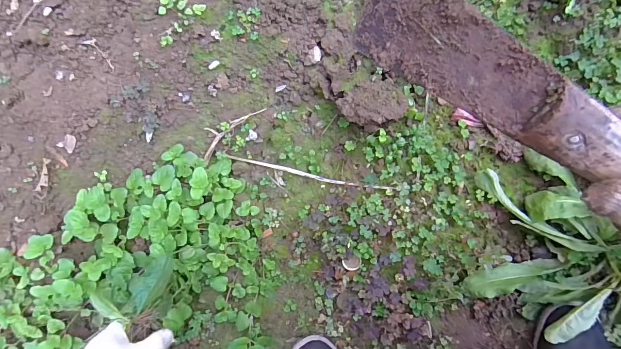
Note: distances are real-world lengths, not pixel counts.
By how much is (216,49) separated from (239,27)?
0.162 feet

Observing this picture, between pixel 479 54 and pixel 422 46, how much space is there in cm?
3.4

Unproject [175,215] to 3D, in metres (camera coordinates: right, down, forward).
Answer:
(-0.203, 0.062, 0.503)

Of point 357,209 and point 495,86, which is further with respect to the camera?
point 357,209

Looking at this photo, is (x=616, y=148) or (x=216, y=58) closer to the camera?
(x=616, y=148)

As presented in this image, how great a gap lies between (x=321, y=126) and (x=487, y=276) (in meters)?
0.340

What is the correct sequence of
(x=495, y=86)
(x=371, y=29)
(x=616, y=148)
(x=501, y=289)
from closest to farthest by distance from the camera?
(x=616, y=148)
(x=495, y=86)
(x=371, y=29)
(x=501, y=289)

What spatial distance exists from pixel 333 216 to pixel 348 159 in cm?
10.0

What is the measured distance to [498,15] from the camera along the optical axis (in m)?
0.490

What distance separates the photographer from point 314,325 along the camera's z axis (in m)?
0.560

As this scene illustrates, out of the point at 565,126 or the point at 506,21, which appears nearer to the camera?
the point at 565,126

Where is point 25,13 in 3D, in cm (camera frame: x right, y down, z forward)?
(-48.9, -27.6, 57.3)

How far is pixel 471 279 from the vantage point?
48.8 cm

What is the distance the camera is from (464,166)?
1.703 feet

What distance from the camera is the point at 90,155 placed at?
58.3 cm

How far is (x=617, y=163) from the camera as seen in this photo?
17.0 centimetres

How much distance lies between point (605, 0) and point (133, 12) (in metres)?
0.713

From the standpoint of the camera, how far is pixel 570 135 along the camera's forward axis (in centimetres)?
17.6

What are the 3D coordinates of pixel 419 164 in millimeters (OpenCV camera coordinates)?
(166, -15, 509)

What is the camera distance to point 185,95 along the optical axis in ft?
1.782

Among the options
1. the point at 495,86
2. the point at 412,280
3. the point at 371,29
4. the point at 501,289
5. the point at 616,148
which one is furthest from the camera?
the point at 412,280

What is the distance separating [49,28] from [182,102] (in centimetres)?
25.8

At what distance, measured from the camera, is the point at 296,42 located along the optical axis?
0.518 m
